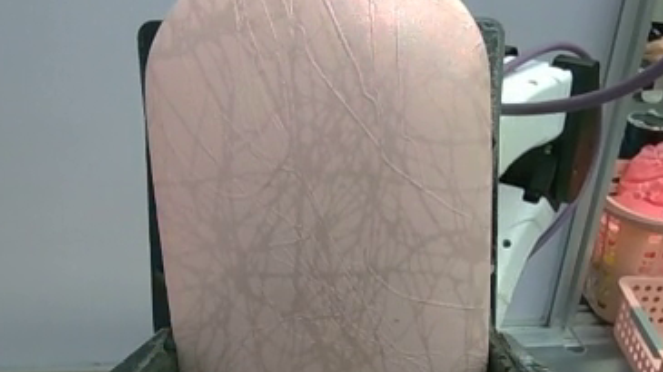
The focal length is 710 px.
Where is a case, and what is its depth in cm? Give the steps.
Pixel: (324, 313)
Edge pixels: (172, 312), (489, 305)
Apparent span = √((489 − 172)² + (312 − 305)²) = 317 px
Real span ≈ 5.9 cm
Depth = focal length × real span ÷ apparent span = 710 × 5.9 ÷ 317 = 13.2 cm
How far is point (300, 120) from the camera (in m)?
0.11
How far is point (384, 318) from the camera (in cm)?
12.2
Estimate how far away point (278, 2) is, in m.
0.11
